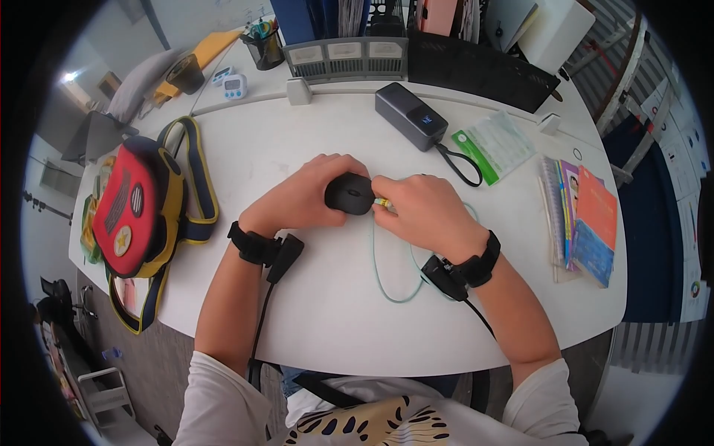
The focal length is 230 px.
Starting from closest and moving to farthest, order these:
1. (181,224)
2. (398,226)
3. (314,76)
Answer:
(398,226) → (181,224) → (314,76)

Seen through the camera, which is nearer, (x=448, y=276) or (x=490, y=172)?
(x=448, y=276)

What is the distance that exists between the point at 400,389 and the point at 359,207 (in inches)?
14.38

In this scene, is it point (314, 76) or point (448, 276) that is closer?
point (448, 276)

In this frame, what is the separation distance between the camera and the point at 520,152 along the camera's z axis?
36.4 centimetres

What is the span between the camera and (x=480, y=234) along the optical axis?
235 millimetres

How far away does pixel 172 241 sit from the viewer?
28.2 cm

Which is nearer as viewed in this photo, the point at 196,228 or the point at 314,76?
the point at 196,228

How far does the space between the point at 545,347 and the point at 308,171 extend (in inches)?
16.28

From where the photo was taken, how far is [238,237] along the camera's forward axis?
9.72 inches

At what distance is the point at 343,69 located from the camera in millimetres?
374

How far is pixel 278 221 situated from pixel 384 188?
0.131m

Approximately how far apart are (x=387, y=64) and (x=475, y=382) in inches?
28.89

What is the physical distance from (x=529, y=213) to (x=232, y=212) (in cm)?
52.5

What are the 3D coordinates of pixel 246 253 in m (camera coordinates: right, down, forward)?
(-0.144, 0.029, 0.242)

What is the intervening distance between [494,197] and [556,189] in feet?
0.494

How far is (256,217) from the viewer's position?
0.253 metres

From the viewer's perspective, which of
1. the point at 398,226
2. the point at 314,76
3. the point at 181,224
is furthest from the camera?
the point at 314,76

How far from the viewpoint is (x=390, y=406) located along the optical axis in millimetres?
282

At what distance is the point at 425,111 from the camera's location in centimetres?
33.0

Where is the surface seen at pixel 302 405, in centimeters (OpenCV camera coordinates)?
(-14.2, 38.1, 37.0)

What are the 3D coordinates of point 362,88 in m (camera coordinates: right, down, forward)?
(-0.012, -0.289, 0.401)

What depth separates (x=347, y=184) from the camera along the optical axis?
0.303 metres
